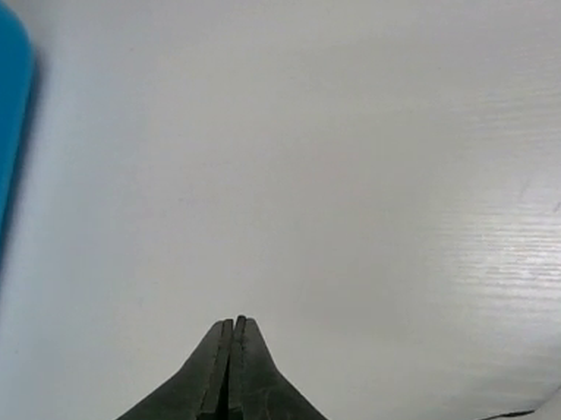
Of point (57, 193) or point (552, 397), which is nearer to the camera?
point (552, 397)

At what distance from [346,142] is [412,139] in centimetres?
3.7

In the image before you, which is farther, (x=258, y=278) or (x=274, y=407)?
(x=258, y=278)

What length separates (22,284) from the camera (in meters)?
0.39

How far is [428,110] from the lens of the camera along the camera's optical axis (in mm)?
326

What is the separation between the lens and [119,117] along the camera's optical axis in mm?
406

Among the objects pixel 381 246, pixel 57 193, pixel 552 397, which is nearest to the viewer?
pixel 552 397

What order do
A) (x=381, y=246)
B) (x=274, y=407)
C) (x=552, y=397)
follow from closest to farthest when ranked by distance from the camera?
1. (x=274, y=407)
2. (x=552, y=397)
3. (x=381, y=246)

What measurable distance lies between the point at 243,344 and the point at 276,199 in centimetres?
22.3

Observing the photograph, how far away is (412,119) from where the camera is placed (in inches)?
12.92

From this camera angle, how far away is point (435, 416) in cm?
27.2

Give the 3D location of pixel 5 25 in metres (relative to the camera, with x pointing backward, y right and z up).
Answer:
(-0.396, -0.188, 0.126)

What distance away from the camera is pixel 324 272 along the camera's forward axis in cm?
31.6

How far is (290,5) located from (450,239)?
18.7cm

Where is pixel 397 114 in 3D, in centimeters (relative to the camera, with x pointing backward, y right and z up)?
(-33.2, 6.5, 5.3)

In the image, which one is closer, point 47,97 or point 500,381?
point 500,381

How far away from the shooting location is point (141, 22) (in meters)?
0.43

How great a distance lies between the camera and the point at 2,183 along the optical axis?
1.294ft

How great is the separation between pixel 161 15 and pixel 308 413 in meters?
0.39

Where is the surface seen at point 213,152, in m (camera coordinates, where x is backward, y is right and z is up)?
(-0.368, -0.043, 0.035)

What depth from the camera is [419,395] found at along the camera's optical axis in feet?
0.91

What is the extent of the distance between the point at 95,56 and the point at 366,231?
0.826 feet

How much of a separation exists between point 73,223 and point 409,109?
0.23 meters
